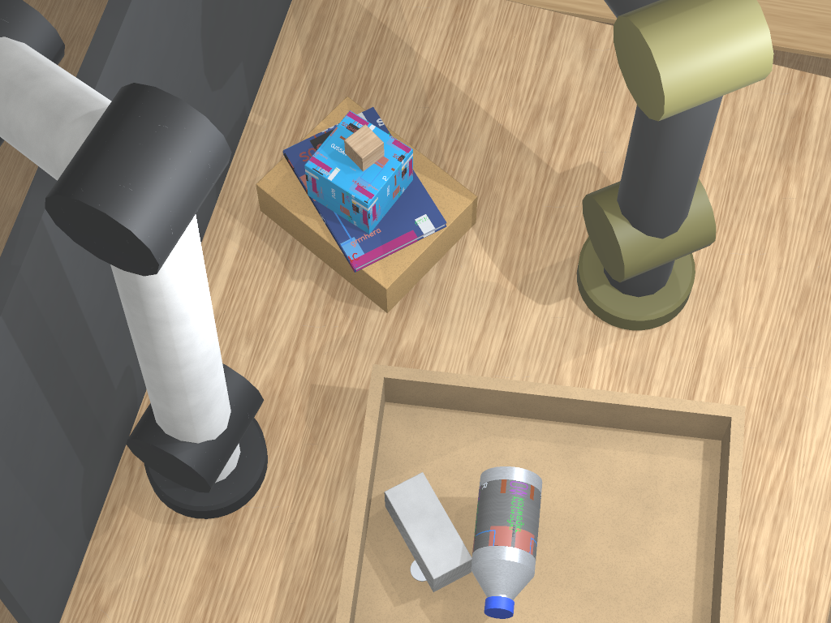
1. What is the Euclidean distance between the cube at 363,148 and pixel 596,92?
1.2 ft
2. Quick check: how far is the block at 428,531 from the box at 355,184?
1.2 ft
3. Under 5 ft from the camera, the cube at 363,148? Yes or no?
no
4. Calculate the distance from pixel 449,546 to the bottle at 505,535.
0.2 ft
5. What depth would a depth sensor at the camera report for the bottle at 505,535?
6.2 ft
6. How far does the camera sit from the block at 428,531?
6.4 ft
